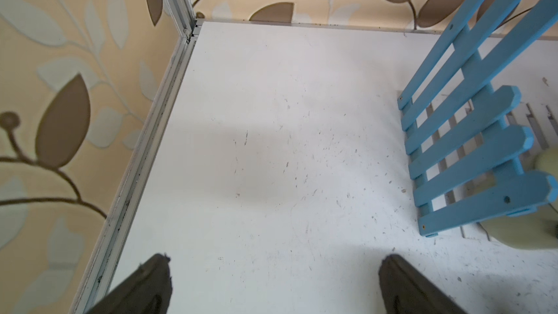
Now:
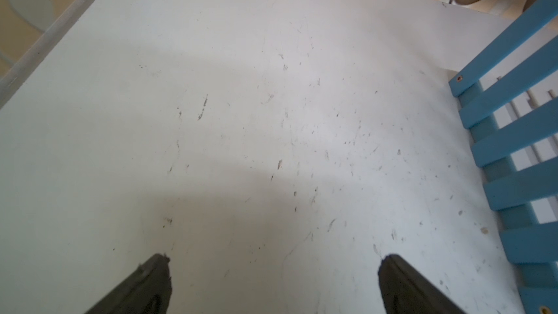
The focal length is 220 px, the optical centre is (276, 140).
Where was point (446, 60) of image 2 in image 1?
[399, 82]
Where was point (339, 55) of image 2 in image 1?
[322, 93]
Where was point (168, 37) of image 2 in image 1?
[222, 98]
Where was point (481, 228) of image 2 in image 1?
[402, 189]
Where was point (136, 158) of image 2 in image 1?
[219, 167]
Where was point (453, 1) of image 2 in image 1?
[417, 26]
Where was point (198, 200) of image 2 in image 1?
[249, 185]
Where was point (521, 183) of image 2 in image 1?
[419, 163]
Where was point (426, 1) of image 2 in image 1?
[391, 34]
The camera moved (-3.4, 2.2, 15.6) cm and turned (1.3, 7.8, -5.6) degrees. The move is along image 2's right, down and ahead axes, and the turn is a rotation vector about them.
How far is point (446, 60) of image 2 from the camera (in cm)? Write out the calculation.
Match in image 1: (399, 82)
Lens distortion: small
With the camera's turn undone = (399, 82) rotated by (-1.3, -7.8, 5.6) degrees = (366, 101)
Shift in x = 366 - 446 = -80 px
Pixels from centre = 366 - 276 = 90 px
Depth = (focal length × move right - pixels from centre × move ahead) / shift = (220 × (-3.4) - 90 × 15.6) / (-80) = (-748 - 1404) / (-80) = -2152 / (-80) = 26.9 cm
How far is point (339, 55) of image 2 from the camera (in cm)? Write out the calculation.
Match in image 1: (322, 93)
Lens distortion: small, but non-square pixels can throw off triangulation
Estimated depth ≈ 23.8 cm
